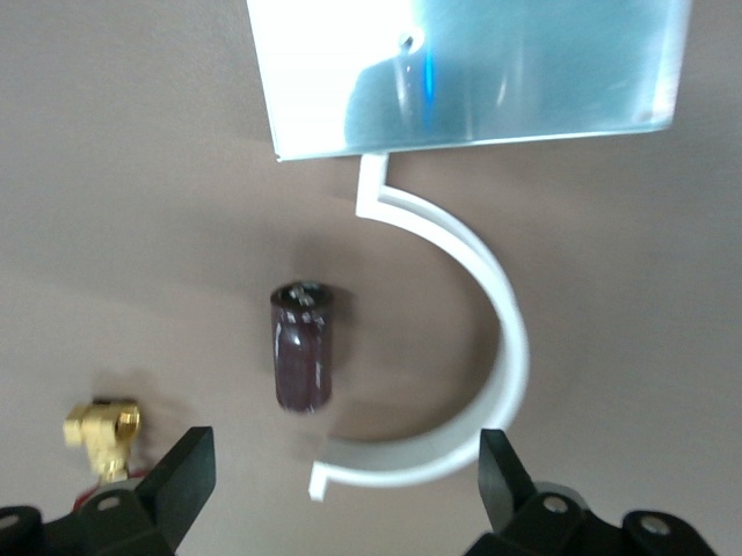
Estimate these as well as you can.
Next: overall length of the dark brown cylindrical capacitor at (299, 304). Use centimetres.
I make the dark brown cylindrical capacitor at (299, 304) about 6.6 centimetres.

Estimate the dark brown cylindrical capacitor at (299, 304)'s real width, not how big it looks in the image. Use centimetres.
2.7 centimetres or so.

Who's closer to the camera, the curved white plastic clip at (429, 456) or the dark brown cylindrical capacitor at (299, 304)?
It looks like the dark brown cylindrical capacitor is nearer.

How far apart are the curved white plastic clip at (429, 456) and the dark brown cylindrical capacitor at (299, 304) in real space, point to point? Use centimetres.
Approximately 11.1 centimetres.

